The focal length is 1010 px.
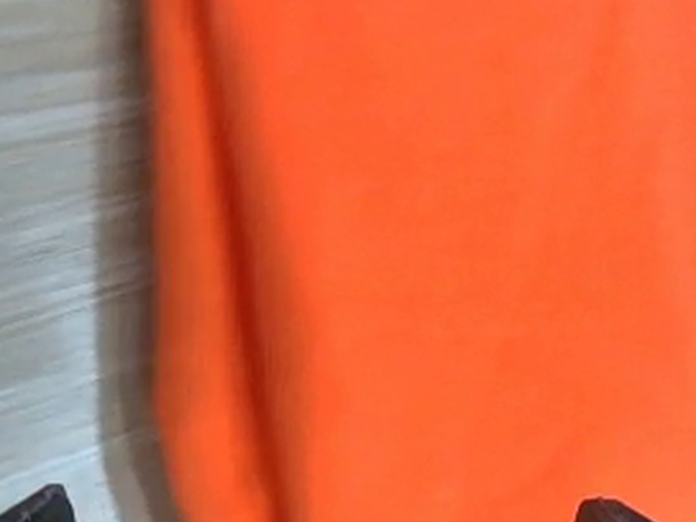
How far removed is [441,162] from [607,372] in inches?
2.83

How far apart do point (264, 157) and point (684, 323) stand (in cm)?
13.8

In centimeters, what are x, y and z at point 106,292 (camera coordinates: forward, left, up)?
(18.9, 4.5, -0.6)

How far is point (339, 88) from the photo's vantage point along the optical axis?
0.627 ft

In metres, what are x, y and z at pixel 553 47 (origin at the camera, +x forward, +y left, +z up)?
(0.235, -0.047, 0.048)

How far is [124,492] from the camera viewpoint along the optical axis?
19.5 centimetres

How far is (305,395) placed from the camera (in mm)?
183

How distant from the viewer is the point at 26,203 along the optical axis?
177 mm

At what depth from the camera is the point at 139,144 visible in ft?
0.626

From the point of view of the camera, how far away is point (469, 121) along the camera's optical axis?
0.214 metres

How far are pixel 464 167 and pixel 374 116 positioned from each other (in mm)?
26

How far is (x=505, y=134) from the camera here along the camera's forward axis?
0.727ft

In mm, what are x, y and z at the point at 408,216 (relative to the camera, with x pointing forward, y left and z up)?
(200, -12, 8)

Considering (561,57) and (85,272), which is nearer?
(85,272)

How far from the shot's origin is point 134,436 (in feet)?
0.641

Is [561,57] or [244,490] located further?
[561,57]

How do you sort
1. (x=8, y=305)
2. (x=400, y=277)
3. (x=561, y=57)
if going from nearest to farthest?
(x=8, y=305) < (x=400, y=277) < (x=561, y=57)

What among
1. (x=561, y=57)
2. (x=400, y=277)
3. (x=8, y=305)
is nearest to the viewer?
(x=8, y=305)

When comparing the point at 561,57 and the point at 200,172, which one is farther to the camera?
the point at 561,57

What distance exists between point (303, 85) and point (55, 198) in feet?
0.159

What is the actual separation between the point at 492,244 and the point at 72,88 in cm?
9.1

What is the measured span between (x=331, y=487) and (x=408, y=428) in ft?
0.068

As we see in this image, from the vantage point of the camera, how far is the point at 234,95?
7.05 inches
